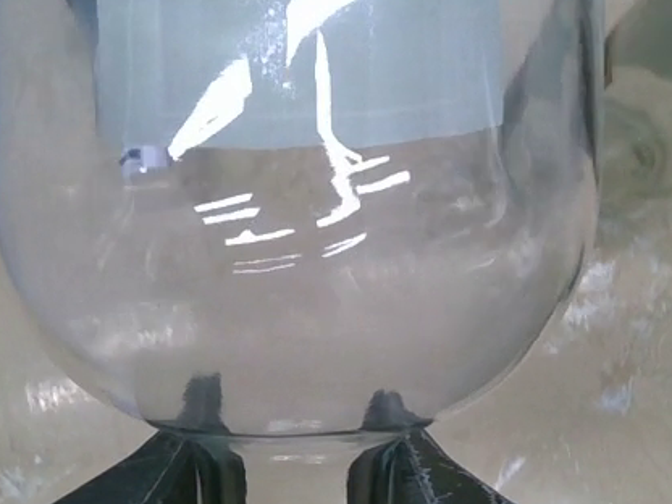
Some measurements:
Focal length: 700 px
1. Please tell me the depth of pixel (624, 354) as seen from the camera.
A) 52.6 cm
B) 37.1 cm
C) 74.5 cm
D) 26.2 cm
B
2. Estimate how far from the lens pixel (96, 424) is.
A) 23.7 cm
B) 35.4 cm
B
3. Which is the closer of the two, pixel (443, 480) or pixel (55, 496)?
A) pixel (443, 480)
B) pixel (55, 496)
A
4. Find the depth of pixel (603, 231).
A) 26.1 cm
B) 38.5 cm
B
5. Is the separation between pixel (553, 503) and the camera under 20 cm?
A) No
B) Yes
A
